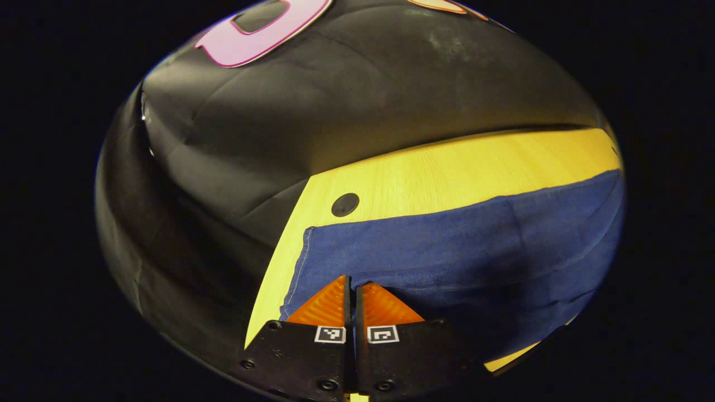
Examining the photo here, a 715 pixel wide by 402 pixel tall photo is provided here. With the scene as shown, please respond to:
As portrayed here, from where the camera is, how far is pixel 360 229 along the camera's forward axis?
0.841 ft

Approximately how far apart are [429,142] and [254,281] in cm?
67.9

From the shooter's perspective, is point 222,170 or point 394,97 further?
point 222,170

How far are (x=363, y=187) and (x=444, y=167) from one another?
6.18 inches

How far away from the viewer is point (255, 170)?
424 mm

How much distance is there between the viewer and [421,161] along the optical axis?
315 millimetres

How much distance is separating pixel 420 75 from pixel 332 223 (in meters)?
0.33

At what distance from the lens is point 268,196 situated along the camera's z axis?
1.675ft

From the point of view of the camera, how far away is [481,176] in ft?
0.75

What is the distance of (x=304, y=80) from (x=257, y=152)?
23.7 centimetres

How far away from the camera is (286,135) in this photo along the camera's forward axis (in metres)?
0.34

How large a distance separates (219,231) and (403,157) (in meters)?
0.60

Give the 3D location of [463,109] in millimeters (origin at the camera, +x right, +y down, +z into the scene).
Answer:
(193, -197, 240)

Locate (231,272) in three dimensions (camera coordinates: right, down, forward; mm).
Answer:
(-390, 240, 414)

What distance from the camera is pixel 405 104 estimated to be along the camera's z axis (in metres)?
0.26

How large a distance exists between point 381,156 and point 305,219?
0.23m

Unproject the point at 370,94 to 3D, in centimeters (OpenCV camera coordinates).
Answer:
(2.2, -20.8, 24.6)

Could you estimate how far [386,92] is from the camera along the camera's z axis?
239 mm

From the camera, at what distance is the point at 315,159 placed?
0.40 meters

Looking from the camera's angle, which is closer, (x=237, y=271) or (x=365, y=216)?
(x=365, y=216)

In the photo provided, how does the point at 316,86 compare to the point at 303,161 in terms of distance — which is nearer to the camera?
the point at 316,86
